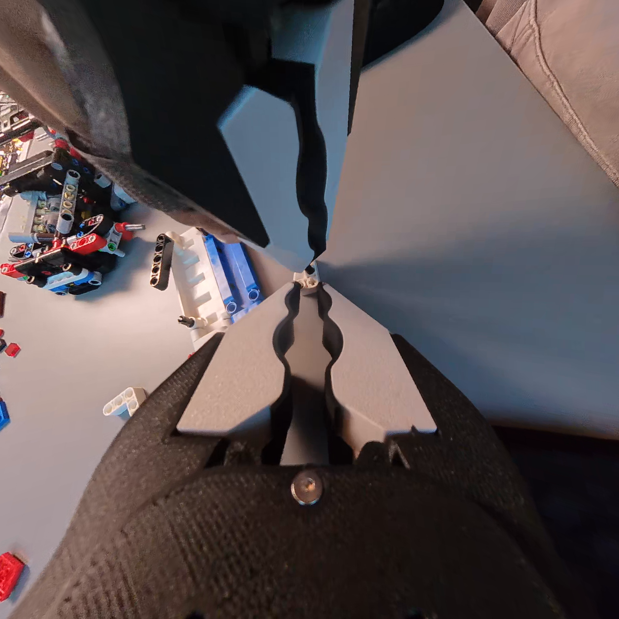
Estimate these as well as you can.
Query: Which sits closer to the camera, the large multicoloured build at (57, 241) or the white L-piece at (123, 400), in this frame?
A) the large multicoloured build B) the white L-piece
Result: B) the white L-piece
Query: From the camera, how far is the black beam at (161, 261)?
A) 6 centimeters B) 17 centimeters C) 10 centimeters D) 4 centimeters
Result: B) 17 centimeters
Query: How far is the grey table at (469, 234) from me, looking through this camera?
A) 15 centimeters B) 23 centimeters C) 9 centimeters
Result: A) 15 centimeters
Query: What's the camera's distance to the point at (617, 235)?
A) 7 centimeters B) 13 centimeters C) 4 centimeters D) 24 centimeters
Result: B) 13 centimeters
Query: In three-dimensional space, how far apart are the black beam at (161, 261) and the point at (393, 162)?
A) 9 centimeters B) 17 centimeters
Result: B) 17 centimeters
